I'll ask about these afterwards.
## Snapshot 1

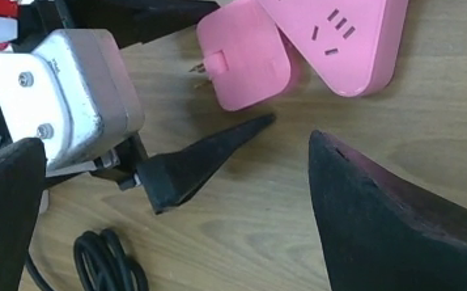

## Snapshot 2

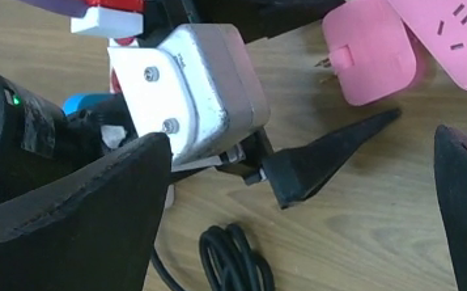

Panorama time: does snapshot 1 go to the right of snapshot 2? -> yes
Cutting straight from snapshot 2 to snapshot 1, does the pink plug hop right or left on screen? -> left
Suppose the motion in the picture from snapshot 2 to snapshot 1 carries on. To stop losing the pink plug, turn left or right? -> left
